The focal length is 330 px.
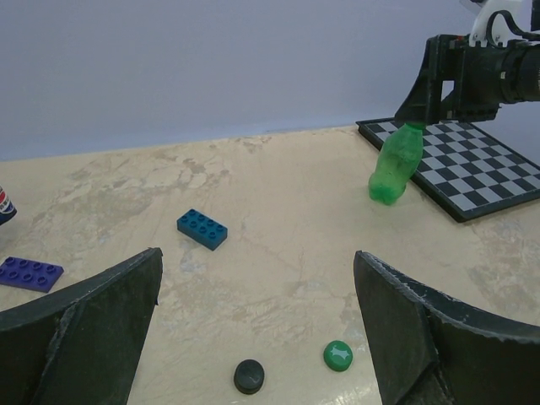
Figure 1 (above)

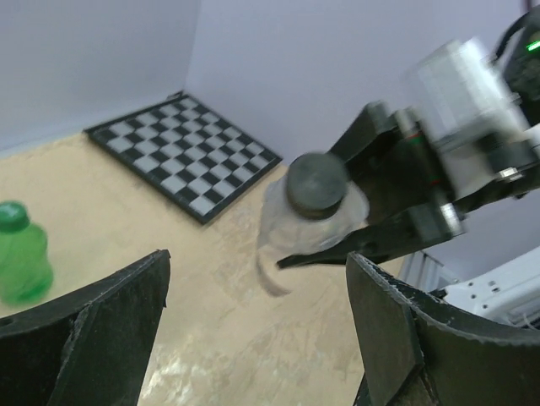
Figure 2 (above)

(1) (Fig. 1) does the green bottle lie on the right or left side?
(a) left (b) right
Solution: (b) right
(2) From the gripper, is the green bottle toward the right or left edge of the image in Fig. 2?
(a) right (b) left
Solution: (b) left
